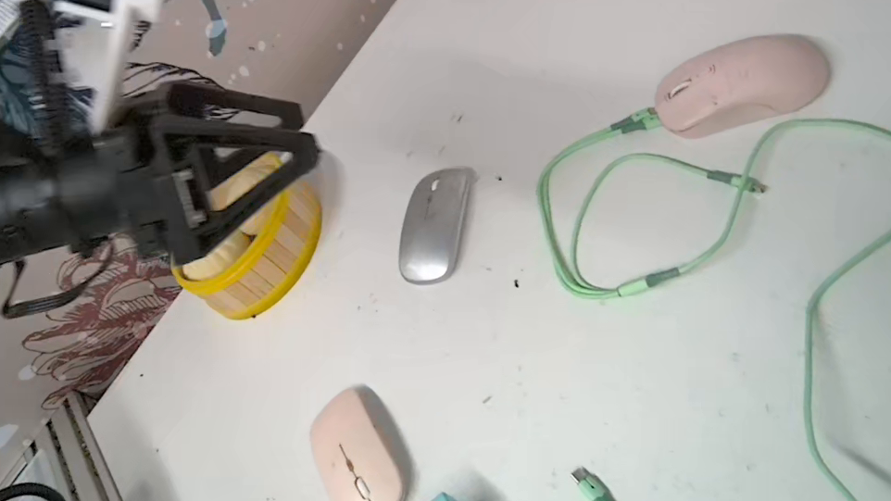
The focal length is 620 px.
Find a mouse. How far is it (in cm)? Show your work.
Location: (751, 80)
Endpoints: (729, 43), (752, 121)
Apparent size = √((752 - 729)² + (121 - 43)²) = 81 px
Physical size ≈ 5.5 cm
Depth = focal length · physical size / apparent size = 620 · 5.5 / 81 = 42.1 cm
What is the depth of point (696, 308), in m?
0.41
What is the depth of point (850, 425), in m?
0.33
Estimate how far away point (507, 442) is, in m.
0.43
